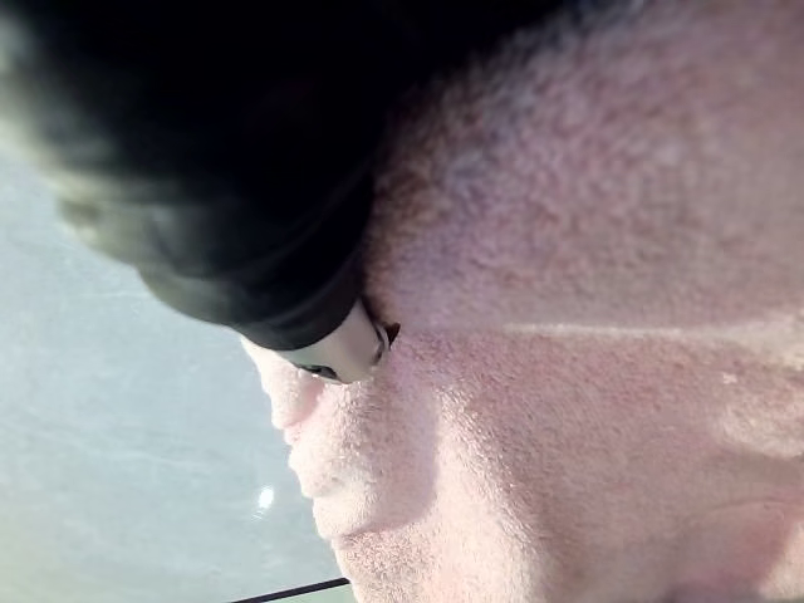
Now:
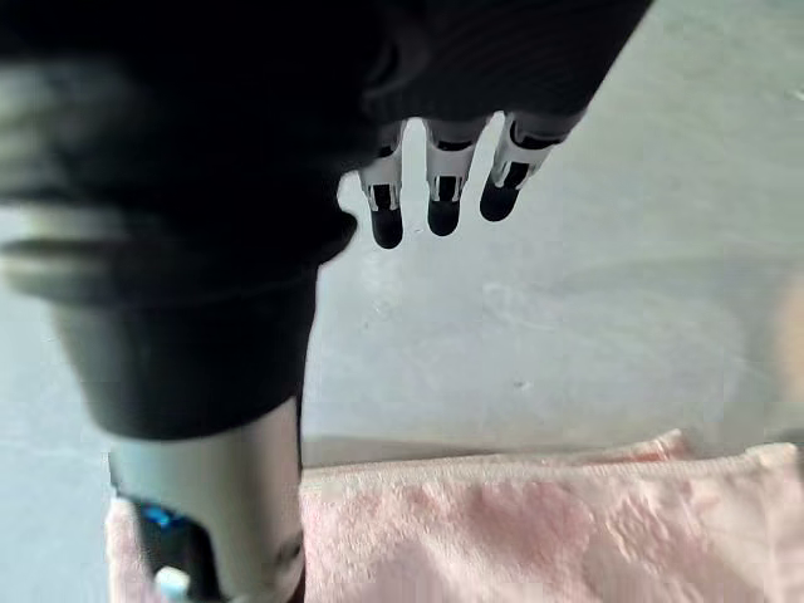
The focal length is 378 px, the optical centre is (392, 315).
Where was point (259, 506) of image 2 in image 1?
on the gripper
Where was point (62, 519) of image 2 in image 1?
[158, 381]
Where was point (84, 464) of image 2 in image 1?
[158, 325]
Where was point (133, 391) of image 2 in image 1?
on the gripper
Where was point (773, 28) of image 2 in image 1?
out of view
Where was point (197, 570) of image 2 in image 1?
on the gripper
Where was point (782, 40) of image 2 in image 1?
out of view
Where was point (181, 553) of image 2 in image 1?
on the gripper
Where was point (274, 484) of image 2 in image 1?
on the gripper
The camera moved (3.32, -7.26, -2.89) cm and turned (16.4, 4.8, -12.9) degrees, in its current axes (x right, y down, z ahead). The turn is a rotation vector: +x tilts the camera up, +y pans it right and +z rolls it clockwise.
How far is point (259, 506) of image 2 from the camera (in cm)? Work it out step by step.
In image 1: it moves with the camera, so can't triangulate
Depth by eye: about 6.8 cm
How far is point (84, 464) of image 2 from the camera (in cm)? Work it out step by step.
In image 1: (158, 325)
Lens distortion: small
Corrected for the turn = (158, 325) rotated by (-16.4, -4.8, 12.9) degrees = (95, 377)
Parallax in y = 377 - 464 = -87 px
Pixels from centre = 377 - 315 = 62 px
Depth = (focal length * move down - pixels from centre * move ahead) / parallax = (378 * (-7.26) - 62 * (-2.89)) / (-87) = (-2744.28 - (-179.18)) / (-87) = -2565.1 / (-87) = 29.5 cm
